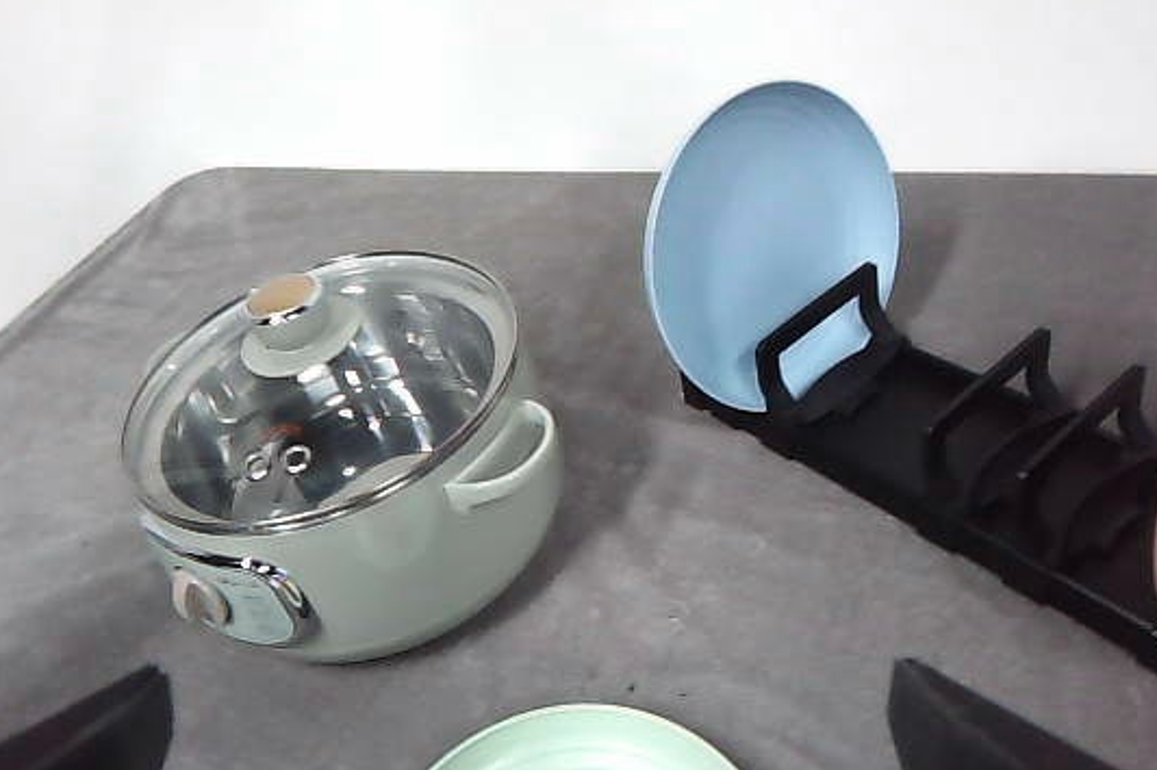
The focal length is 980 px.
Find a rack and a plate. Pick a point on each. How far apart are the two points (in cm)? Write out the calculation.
Rack: pixel (993, 478), depth ≈ 55.6 cm
Plate: pixel (776, 200), depth ≈ 63.1 cm
Difference in the image plane ≈ 20.5 cm
Depth difference = 63.1 - 55.6 = 7.5 cm
Total distance = sqrt(difference in the image plane^2 + depth difference^2) = sqrt(20.5^2 + 7.5^2) = 21.8 cm
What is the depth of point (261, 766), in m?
0.553
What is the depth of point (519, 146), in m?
0.980
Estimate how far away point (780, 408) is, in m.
0.621
